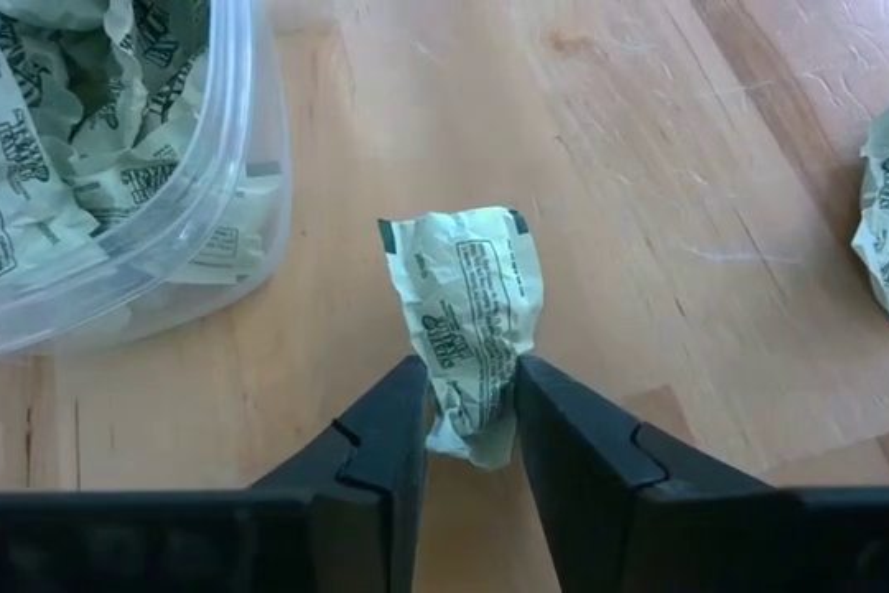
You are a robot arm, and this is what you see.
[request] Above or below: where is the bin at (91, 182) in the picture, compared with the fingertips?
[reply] Above
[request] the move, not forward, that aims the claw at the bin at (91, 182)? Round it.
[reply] Left 8 centimeters, then up 4 centimeters
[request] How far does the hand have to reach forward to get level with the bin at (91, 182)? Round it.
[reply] 1 centimeter
